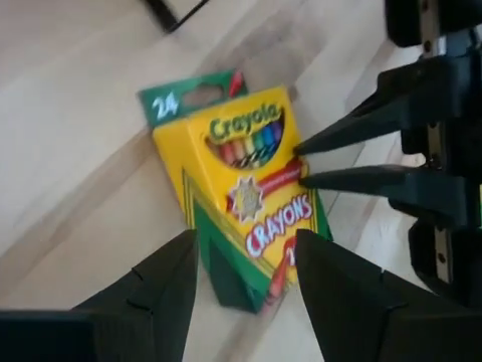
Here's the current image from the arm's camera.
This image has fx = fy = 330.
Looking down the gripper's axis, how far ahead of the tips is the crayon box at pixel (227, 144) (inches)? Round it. 2 inches ahead.
